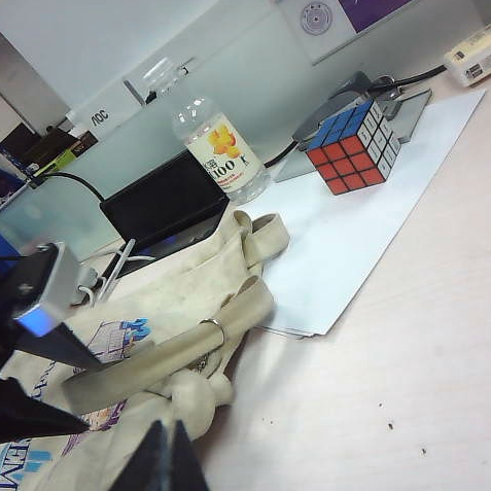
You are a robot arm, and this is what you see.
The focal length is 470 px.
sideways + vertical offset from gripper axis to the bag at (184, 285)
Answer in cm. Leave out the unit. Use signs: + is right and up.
(-2.7, -22.5)
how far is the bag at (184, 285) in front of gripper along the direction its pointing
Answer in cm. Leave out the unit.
34.7
